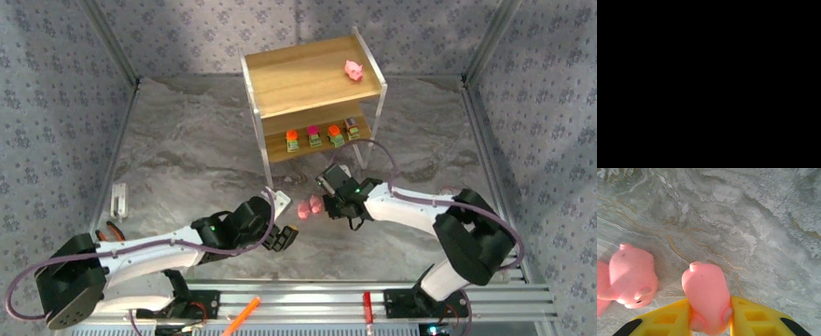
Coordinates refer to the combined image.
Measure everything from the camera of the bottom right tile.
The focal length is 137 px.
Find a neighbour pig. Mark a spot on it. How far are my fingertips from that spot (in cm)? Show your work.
Where the fingertips would meet: pixel (711, 303), depth: about 9.3 cm
Neighbour pig: pixel (632, 276), depth: about 9.1 cm
Ahead = object depth - fingertip depth = 9.1 - 9.3 = -0.2 cm
Right of the fingertips: about -5.3 cm
Down from the fingertips: about -1.9 cm
Total distance = sqrt(ahead^2 + right^2 + down^2) = sqrt((-0.2)^2 + (-5.3)^2 + (-1.9)^2) = 5.6 cm
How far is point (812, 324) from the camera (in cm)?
11.5
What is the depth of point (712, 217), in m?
0.12
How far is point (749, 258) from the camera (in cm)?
11.5
